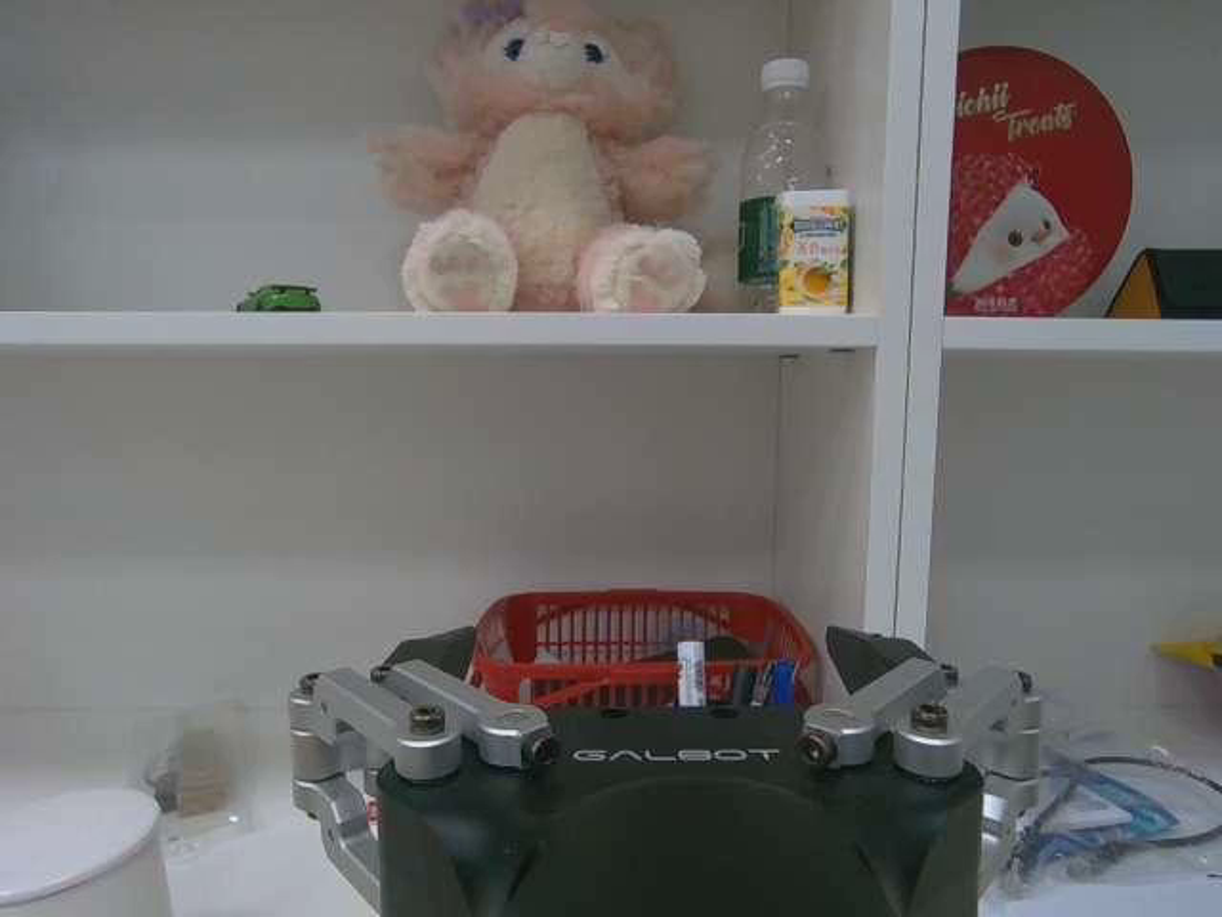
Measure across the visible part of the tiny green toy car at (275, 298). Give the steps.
Real size ≈ 4.7 cm
Edges: (247, 298), (317, 298)
Size in the image = 317 − 247 = 70 px
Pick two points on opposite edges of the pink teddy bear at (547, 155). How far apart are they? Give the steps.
Real size ≈ 24.0 cm
Edges: (377, 154), (707, 157)
Size in the image = √((707 − 377)² + (157 − 154)²) = 330 px
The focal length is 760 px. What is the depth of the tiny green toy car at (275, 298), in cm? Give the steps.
Distance = focal length × real size / size in the image = 760 × 4.7 / 70 = 51.0 cm
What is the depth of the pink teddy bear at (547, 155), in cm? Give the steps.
Distance = focal length × real size / size in the image = 760 × 24.0 / 330 = 55.3 cm
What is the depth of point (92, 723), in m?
0.68
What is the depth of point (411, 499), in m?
0.68
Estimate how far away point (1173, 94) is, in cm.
64.5
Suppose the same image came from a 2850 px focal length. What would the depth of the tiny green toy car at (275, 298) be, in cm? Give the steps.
Distance = focal length × real size / size in the image = 2850 × 4.7 / 70 = 191.4 cm
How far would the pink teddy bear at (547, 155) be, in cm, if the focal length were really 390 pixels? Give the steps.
Distance = focal length × real size / size in the image = 390 × 24.0 / 330 = 28.4 cm
